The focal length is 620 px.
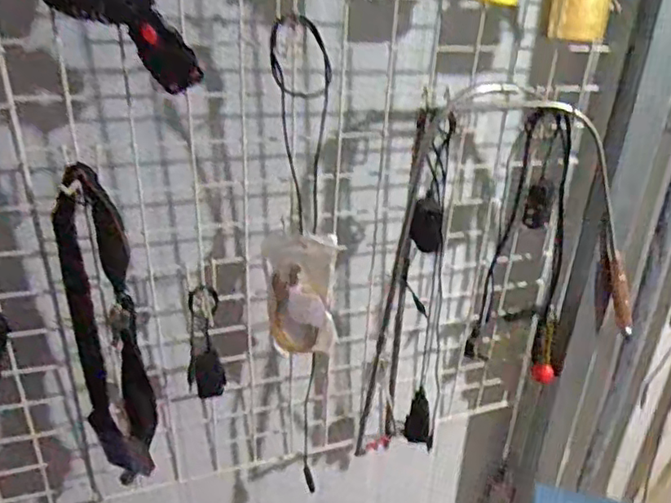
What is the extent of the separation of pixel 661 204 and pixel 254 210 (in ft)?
1.671

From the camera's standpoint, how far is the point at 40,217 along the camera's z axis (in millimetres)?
577

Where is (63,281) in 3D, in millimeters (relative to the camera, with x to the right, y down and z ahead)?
(-258, 29, 616)

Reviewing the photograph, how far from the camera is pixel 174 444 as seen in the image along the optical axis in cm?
76.5

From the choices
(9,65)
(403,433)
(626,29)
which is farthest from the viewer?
(403,433)

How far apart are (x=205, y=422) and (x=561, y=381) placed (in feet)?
1.657

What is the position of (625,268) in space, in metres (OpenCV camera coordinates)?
(0.380, 0.022, 0.786)

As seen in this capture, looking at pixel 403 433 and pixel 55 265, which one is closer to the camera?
pixel 55 265

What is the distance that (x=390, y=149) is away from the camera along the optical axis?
2.295 ft

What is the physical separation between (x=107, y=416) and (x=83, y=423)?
3.1 cm

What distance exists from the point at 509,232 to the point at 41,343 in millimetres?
524

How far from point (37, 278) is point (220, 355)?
0.661 feet

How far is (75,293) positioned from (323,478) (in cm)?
49.7

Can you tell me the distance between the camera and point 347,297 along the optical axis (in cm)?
78.6

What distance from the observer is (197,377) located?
2.291ft

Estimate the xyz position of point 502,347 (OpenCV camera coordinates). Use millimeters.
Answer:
(243, 140, 883)

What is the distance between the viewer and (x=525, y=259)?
0.794 m

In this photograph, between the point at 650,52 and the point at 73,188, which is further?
the point at 650,52

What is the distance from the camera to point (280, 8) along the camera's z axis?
0.541 m

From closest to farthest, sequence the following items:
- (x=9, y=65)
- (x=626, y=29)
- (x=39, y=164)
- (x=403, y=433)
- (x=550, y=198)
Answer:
(x=9, y=65) < (x=39, y=164) < (x=626, y=29) < (x=550, y=198) < (x=403, y=433)

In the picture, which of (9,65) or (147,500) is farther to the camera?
(147,500)

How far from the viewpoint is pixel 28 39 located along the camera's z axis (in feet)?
1.780

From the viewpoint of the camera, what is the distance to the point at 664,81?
664 millimetres
